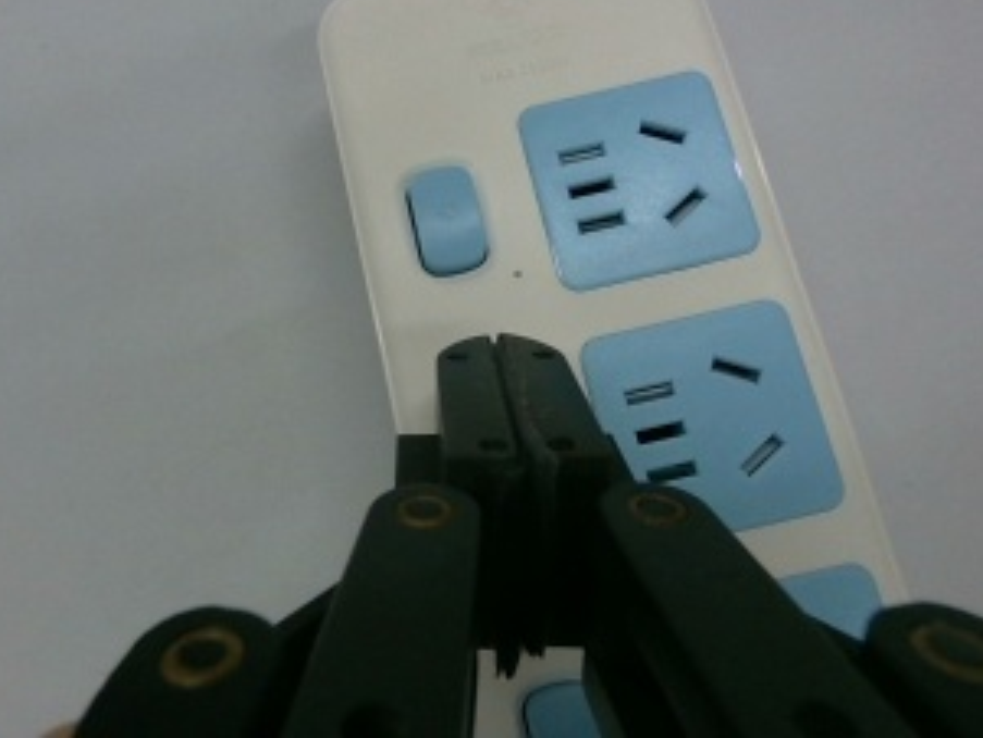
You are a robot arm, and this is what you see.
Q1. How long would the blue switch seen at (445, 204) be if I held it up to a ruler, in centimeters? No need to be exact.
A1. 2 cm

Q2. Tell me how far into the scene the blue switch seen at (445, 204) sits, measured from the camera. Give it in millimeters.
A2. 119 mm

